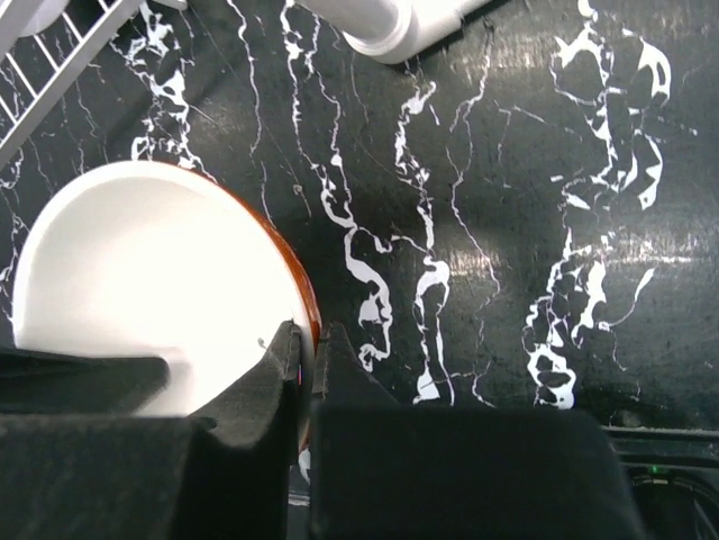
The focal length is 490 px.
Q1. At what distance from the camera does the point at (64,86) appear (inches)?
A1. 11.3

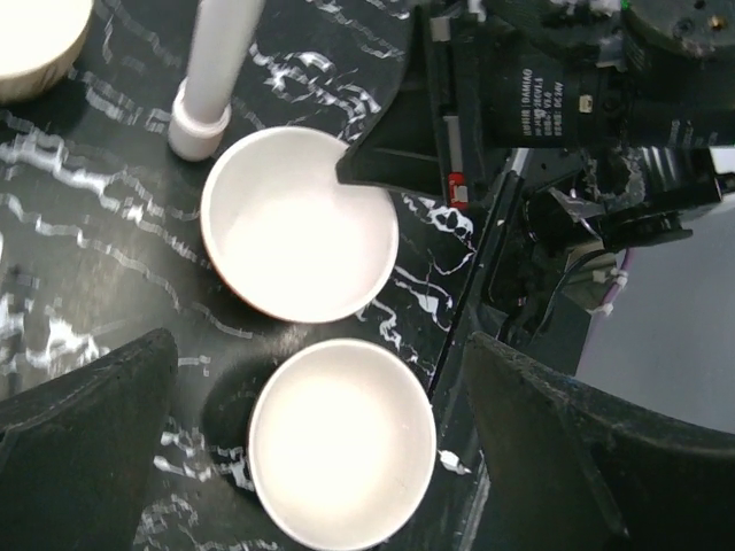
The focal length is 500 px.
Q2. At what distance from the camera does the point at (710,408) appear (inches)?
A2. 20.8

